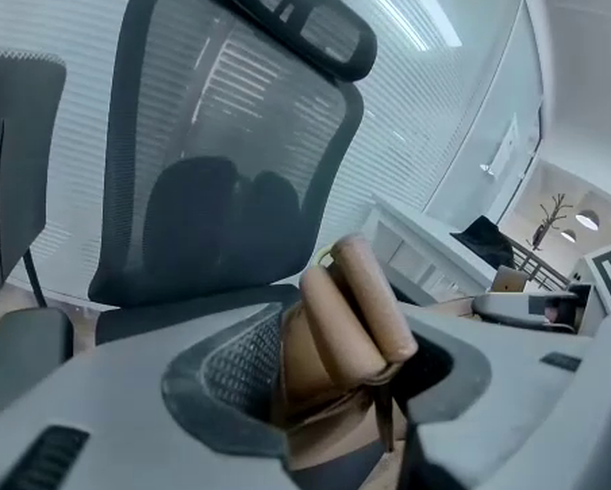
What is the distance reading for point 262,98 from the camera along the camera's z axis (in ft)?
0.991

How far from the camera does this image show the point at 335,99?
0.384m

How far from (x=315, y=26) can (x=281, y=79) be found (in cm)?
13.5

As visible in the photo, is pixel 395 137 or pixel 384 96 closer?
pixel 384 96

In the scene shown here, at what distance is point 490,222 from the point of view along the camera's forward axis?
70.4 centimetres

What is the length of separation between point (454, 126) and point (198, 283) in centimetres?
112.0

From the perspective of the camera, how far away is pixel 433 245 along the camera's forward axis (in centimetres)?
53.0

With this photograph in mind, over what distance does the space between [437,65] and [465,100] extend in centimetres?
29.0

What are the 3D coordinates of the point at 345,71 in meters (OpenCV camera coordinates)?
(0.079, -0.372, 0.334)

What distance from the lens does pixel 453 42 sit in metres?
0.416

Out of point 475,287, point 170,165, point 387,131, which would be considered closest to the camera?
point 170,165

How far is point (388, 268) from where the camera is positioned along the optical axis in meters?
0.470

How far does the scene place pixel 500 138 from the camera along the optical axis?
0.889 m

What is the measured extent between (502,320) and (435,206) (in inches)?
40.53

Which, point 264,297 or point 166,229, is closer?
point 166,229

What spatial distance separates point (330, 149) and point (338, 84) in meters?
0.156

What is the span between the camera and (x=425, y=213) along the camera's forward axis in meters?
0.973

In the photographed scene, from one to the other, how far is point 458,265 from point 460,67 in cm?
81.6

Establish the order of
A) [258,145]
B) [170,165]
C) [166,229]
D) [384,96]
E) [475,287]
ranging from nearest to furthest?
[170,165]
[166,229]
[258,145]
[475,287]
[384,96]

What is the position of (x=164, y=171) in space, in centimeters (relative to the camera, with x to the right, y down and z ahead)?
(-20.8, -9.8, 25.7)

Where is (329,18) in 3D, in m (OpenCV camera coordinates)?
(0.034, -0.446, 0.252)

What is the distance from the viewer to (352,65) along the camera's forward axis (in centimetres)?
32.5
